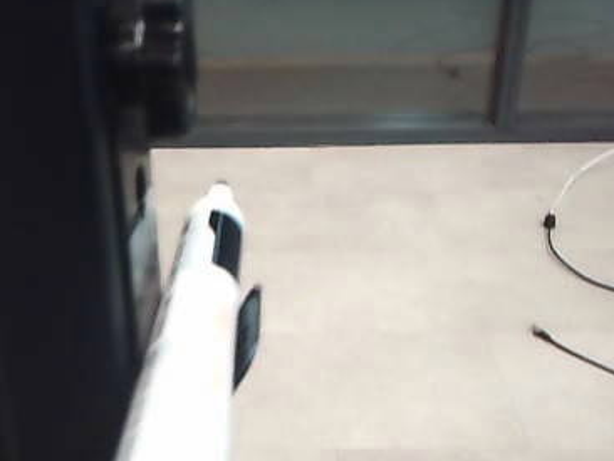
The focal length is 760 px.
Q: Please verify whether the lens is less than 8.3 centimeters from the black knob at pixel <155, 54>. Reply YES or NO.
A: NO.
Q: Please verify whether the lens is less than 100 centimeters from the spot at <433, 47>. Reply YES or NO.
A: NO.
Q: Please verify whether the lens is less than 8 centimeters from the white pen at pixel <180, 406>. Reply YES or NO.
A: NO.
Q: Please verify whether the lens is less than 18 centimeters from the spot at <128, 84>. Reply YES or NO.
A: YES.
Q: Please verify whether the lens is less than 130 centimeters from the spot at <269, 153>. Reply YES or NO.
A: NO.
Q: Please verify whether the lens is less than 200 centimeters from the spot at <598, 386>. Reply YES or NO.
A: YES.
